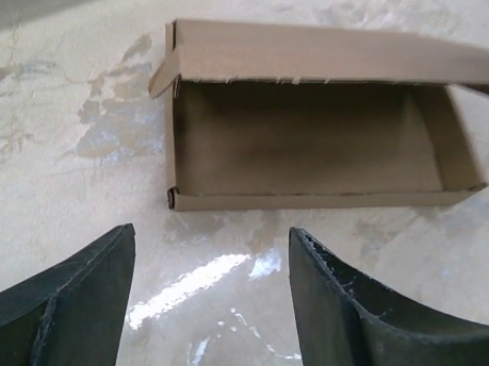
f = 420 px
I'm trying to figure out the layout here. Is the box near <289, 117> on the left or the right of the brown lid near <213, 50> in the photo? right
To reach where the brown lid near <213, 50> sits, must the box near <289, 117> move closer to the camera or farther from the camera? closer
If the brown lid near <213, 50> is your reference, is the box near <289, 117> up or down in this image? down
